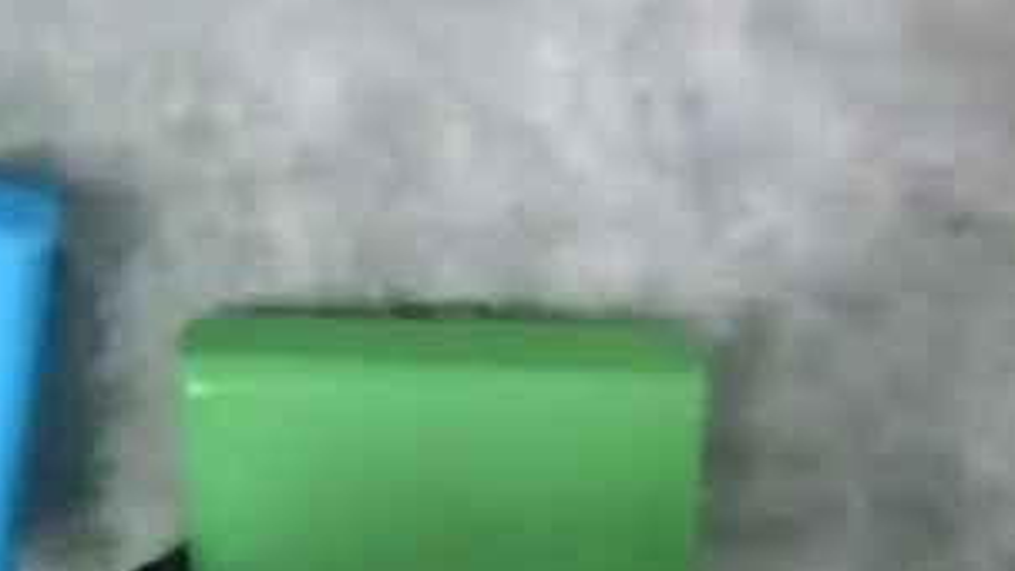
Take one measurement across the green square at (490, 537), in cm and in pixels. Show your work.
Actual size ≈ 3.4 cm
Edge pixels: (190, 527), (691, 544)
Apparent size = sqrt((691 - 190)^2 + (544 - 527)^2) = 501 px
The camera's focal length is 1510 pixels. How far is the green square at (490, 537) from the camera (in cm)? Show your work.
Distance from the camera = focal length * actual size / apparent size = 1510 * 3.4 / 501 = 10.2 cm
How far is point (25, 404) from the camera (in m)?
0.101
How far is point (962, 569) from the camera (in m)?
0.113
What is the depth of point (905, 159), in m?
0.097
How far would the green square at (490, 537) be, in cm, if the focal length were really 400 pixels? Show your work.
Distance from the camera = focal length * actual size / apparent size = 400 * 3.4 / 501 = 2.7 cm
